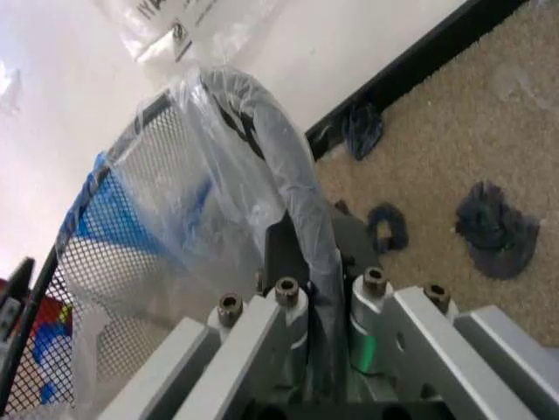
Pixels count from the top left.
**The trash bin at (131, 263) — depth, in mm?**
Approx. 216mm

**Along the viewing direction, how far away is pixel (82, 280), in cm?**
Approx. 20.7cm

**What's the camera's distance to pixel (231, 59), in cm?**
Approx. 39.6cm

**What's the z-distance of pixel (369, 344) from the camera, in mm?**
Approx. 89mm

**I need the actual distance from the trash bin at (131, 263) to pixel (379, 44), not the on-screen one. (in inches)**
Approx. 15.1in

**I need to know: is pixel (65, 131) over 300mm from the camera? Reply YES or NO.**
YES

